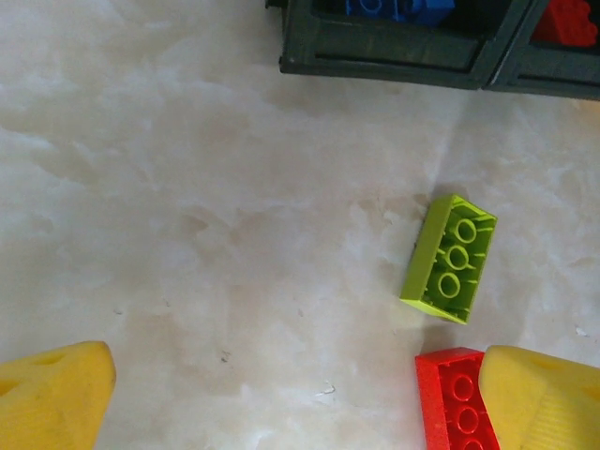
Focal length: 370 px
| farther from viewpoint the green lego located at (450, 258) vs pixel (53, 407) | The green lego located at (450, 258). |
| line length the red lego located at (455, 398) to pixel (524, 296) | 0.090 m. |
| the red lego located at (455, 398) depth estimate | 0.187 m. |
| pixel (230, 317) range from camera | 0.182 m. |
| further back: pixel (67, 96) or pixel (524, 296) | Pixel (524, 296). |
